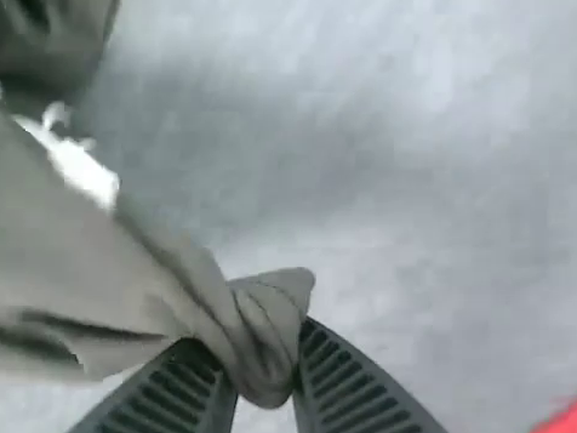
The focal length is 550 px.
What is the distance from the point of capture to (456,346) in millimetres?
268

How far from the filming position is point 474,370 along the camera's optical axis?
27.2 centimetres

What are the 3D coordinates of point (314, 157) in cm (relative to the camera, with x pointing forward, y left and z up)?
(24.5, -1.2, 2.7)

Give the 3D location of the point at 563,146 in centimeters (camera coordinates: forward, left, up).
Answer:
(25.7, -13.1, 3.3)

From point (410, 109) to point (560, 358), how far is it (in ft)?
0.50

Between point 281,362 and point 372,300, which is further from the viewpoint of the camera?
point 372,300

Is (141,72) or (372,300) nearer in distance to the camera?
(141,72)

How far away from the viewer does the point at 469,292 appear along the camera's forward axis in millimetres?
265

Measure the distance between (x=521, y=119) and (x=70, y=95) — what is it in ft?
0.65

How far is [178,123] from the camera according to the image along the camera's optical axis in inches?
9.29

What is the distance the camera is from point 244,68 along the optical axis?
23.5 cm

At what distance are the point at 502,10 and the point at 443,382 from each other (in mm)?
178

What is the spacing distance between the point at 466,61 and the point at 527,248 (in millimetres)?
95

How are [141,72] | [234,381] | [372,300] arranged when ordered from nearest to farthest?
[234,381], [141,72], [372,300]

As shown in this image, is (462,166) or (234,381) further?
(462,166)

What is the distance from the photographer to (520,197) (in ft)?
0.85

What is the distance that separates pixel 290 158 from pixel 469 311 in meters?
0.12

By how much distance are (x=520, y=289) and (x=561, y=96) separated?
94 mm

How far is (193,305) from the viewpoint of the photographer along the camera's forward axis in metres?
0.12

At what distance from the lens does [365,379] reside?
106mm

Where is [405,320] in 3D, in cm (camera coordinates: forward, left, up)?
(26.3, -5.7, -5.1)

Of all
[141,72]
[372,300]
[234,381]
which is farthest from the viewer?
[372,300]

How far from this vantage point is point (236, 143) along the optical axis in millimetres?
240
